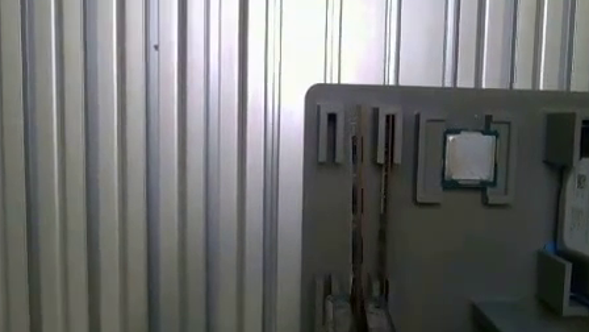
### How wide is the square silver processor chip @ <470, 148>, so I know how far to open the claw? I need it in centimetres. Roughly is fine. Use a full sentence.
The width of the square silver processor chip @ <470, 148> is 3 cm.

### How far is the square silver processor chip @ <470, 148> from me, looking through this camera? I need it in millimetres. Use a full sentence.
From the lens, the square silver processor chip @ <470, 148> is about 329 mm away.

